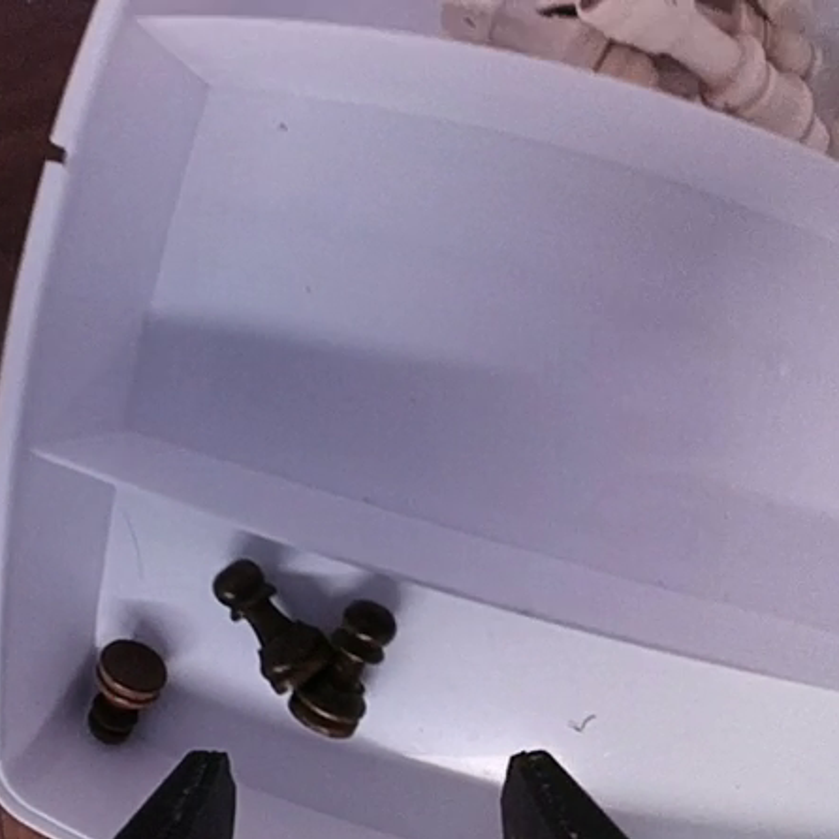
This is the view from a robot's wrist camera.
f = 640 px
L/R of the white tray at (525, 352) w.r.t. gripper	right
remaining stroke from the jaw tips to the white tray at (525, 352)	5.1 cm
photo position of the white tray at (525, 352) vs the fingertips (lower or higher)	higher
